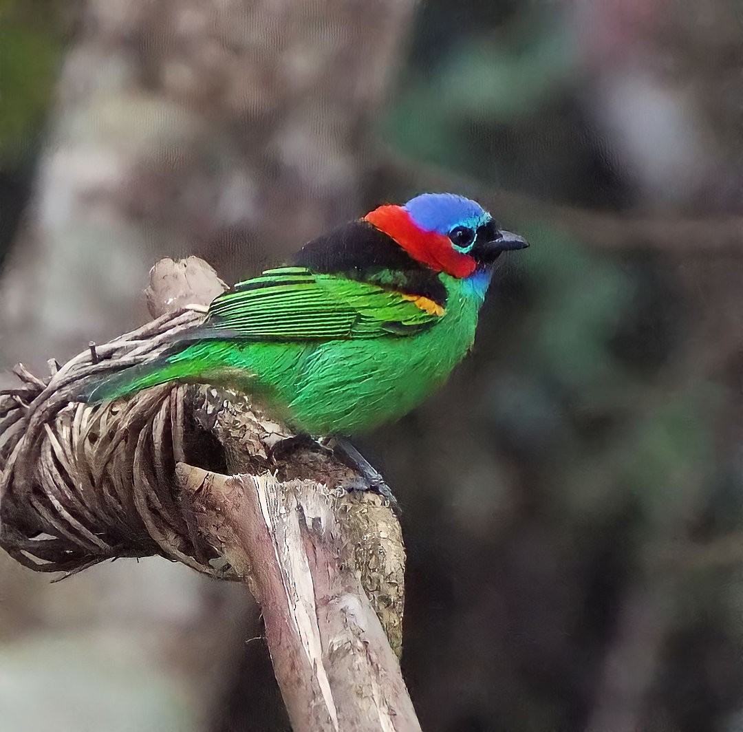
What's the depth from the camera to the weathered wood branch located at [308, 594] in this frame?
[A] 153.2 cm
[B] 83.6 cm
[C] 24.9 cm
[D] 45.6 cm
[C] 24.9 cm
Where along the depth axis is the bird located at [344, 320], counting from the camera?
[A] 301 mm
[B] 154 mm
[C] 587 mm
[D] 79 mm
[A] 301 mm
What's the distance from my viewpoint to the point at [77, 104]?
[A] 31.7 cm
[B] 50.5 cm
[A] 31.7 cm
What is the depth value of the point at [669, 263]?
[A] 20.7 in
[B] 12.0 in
[B] 12.0 in
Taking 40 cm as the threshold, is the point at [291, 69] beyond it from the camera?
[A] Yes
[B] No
[B] No
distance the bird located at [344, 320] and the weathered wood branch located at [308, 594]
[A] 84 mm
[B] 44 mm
[A] 84 mm
